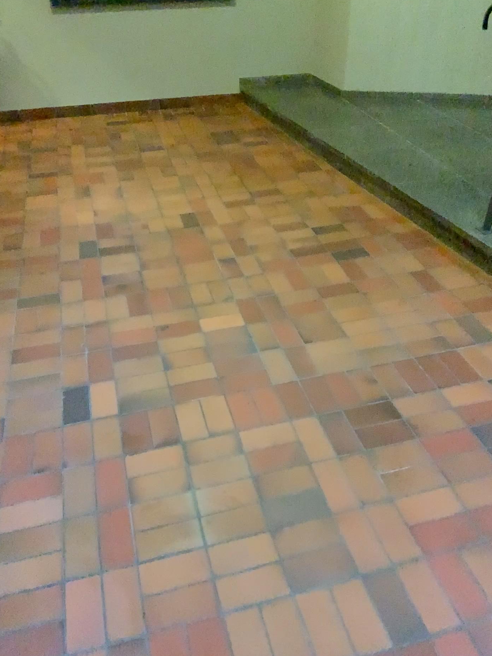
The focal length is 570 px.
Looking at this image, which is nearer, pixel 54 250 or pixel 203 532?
pixel 203 532

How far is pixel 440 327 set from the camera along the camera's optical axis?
2552 millimetres

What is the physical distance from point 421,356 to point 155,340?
114cm

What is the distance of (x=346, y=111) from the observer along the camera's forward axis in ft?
15.3

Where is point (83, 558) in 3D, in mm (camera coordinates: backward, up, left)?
(-1655, -671, 473)

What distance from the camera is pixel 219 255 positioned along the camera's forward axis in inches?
121

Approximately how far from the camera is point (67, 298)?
2.75m

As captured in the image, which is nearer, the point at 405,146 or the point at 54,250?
the point at 54,250

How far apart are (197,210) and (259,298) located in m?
1.05

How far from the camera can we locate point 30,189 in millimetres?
3821

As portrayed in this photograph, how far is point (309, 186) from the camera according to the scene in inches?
150

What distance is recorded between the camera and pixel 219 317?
263 cm

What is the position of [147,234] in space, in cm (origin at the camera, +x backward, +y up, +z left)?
(-328, 54, 57)

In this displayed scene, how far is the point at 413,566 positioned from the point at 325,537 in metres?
0.26

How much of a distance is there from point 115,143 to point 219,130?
0.88 meters

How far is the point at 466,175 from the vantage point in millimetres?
3526

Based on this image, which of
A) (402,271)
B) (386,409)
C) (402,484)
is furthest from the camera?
(402,271)

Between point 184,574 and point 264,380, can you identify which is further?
point 264,380

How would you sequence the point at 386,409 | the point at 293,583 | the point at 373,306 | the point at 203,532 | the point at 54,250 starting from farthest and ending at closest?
the point at 54,250 > the point at 373,306 > the point at 386,409 > the point at 203,532 > the point at 293,583

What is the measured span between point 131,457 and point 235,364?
1.99ft

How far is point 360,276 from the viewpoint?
2.89 m

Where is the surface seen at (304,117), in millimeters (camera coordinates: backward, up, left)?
(-4605, 1726, -478)

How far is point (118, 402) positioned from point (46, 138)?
3.33m
